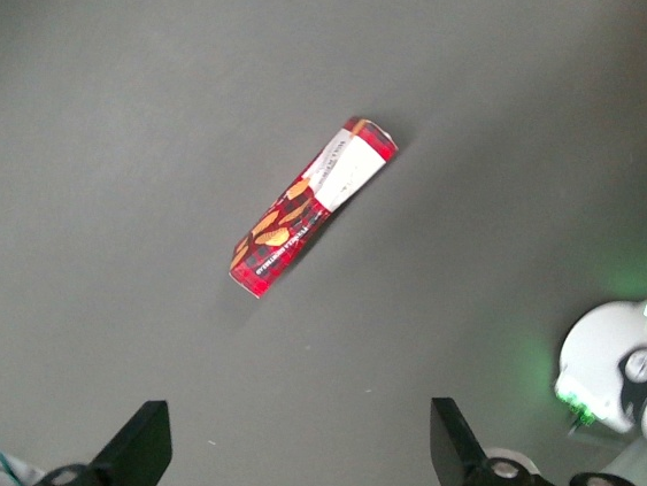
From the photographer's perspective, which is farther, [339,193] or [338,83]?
[338,83]

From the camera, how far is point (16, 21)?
474mm

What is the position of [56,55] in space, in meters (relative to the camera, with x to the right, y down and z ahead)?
(-0.284, -0.200, 0.485)

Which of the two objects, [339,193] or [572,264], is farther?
[572,264]

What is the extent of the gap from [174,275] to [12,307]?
8.11 inches

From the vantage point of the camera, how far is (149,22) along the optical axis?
48.3 cm

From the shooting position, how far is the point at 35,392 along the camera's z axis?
0.589 metres

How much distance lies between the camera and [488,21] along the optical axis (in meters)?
0.508

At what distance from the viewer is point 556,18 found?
513 millimetres

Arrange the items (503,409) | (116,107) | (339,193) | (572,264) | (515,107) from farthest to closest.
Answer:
(503,409)
(572,264)
(515,107)
(116,107)
(339,193)

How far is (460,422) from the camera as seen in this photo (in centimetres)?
12.5

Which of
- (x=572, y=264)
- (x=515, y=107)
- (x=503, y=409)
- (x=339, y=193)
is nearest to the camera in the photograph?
(x=339, y=193)

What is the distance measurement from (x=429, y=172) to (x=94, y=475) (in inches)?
19.77

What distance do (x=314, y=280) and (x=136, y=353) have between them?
0.838 ft

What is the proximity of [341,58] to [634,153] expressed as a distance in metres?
0.391

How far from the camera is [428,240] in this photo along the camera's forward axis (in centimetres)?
57.3

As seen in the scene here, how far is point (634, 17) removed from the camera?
0.519 metres

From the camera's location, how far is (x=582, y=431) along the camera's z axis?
26.46 inches

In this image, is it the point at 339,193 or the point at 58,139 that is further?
the point at 58,139

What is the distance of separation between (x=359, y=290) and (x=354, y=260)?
4.2cm

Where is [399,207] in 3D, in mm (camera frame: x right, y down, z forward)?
(95, -44, 559)

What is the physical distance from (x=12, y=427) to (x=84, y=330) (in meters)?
0.185

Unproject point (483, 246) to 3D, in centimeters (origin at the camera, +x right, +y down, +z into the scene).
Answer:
(21.0, 0.5, 58.1)
